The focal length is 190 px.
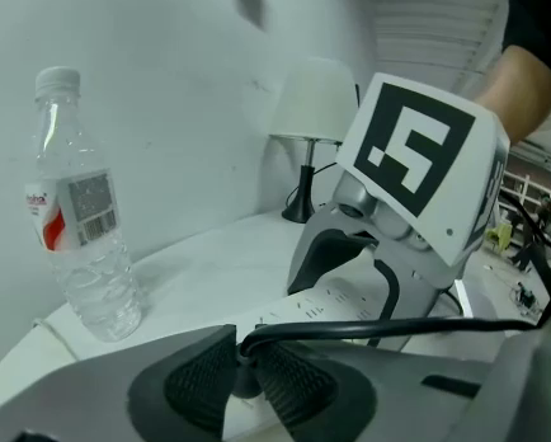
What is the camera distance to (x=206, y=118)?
0.312 metres

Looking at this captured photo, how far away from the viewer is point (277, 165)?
0.541 m

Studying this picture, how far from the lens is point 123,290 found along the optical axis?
0.130 meters

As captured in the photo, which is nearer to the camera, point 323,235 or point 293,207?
point 323,235

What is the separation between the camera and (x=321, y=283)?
0.708 ft

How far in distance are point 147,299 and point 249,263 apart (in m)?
0.153

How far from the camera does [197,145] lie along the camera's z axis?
12.29 inches

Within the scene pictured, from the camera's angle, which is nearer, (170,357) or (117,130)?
(170,357)

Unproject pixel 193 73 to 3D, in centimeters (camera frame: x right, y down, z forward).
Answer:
(-12.8, -25.5, 26.2)

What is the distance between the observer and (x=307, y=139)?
38.7 centimetres

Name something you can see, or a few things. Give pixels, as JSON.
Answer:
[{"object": "clear water bottle", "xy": [83, 226]}]

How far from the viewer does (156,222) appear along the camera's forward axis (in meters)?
0.279

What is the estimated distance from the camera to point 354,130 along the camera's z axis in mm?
108

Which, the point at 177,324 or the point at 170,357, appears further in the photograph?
the point at 177,324

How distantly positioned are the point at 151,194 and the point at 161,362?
10.91 inches

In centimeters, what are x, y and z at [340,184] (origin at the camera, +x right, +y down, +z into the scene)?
(4.3, -2.4, 12.5)

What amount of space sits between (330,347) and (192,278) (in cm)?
21.4

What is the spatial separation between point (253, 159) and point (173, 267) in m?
0.310
